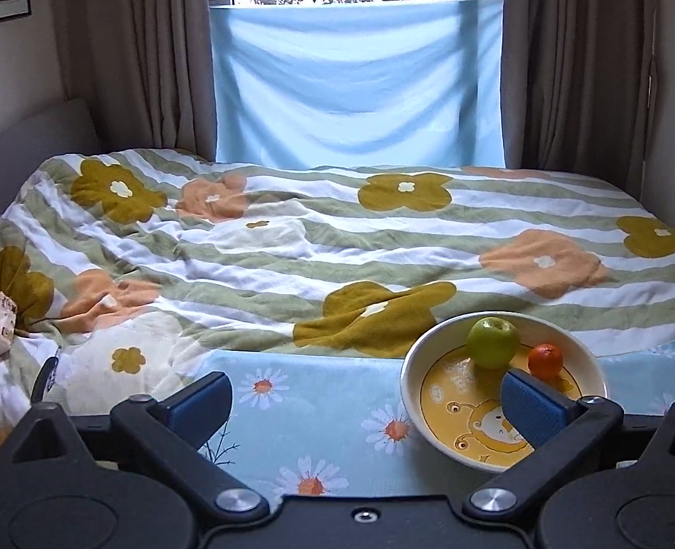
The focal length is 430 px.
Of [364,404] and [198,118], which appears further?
[198,118]

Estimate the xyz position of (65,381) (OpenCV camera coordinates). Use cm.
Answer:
(-51.2, 19.6, 67.6)

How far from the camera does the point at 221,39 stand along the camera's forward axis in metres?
1.46

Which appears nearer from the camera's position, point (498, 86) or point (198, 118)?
point (498, 86)

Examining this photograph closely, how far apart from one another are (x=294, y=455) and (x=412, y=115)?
1.45m

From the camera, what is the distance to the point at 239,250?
1037mm

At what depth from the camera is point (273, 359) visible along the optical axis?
1.528 ft

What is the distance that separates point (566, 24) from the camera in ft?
3.68

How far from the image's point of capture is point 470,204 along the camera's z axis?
111.6 centimetres

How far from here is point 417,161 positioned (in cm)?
162.8

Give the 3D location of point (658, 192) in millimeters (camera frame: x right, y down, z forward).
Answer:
(1110, -292, 1184)

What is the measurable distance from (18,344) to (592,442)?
1049mm

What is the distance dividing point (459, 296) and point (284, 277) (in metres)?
0.38

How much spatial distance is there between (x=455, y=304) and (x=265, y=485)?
0.53 metres

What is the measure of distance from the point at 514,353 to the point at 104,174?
1245 mm

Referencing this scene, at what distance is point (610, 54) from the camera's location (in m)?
1.14

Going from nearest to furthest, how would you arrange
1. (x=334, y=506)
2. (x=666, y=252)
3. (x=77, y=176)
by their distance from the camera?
(x=334, y=506) < (x=666, y=252) < (x=77, y=176)

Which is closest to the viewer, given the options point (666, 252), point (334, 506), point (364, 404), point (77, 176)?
point (334, 506)

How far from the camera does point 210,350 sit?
746mm

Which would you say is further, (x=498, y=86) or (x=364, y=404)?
(x=498, y=86)

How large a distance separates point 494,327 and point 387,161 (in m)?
1.33

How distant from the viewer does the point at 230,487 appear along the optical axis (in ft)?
0.22

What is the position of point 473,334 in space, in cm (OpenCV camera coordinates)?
(13.2, 5.9, 40.7)
